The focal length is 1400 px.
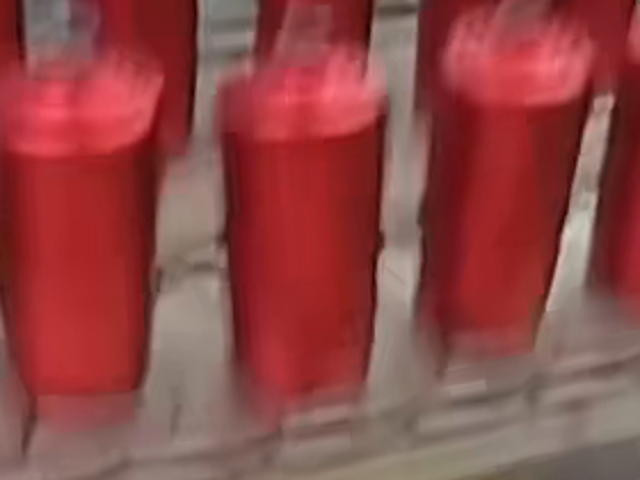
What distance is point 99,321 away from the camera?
719 millimetres

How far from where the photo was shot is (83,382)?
2.387 ft

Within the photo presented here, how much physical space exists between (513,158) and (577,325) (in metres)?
0.123

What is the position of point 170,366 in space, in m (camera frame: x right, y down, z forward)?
(-0.080, 0.069, 0.763)

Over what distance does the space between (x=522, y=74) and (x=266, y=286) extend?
0.175m

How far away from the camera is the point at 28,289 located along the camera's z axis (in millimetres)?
707

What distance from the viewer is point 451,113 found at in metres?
0.770

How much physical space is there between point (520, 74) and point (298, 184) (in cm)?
13.3

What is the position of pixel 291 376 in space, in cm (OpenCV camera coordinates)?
(-1.5, 7.1, 73.8)

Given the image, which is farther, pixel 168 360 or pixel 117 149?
pixel 168 360

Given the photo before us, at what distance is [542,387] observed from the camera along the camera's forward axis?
78.4 centimetres

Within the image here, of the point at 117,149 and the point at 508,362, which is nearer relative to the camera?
the point at 117,149

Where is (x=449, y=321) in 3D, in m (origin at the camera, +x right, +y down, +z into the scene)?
(0.075, 0.047, 0.807)

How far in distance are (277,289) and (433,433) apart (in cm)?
11.4

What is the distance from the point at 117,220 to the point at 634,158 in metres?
0.313

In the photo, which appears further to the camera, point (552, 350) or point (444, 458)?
point (552, 350)

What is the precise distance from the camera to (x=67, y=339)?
720 millimetres

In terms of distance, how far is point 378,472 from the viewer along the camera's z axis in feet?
2.412

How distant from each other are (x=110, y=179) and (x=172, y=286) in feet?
0.520

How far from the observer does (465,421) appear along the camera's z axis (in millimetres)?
743

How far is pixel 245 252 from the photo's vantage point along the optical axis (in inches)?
28.61
